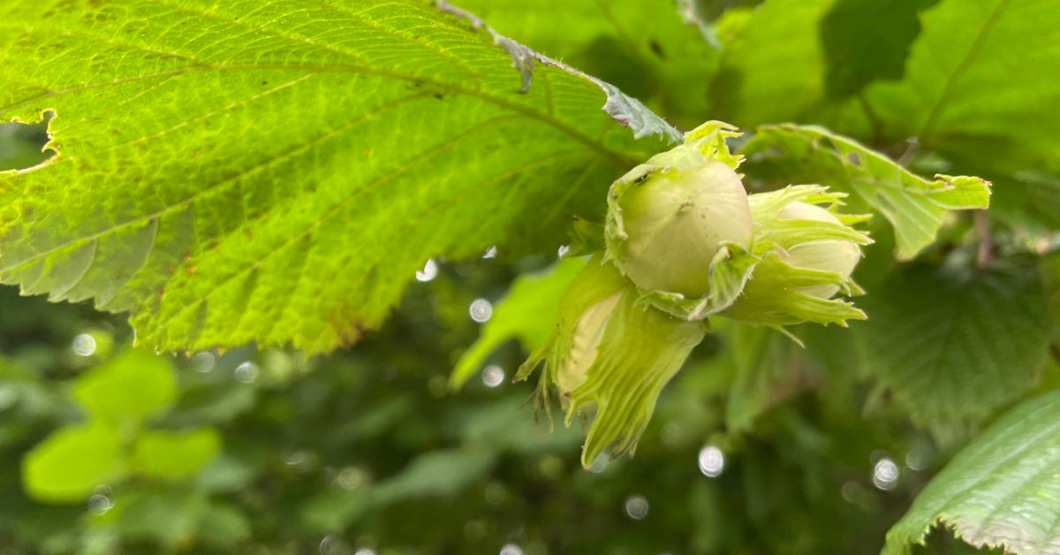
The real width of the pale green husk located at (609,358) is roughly 1.9 centimetres.
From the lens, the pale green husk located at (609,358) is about 14.1 centimetres away.
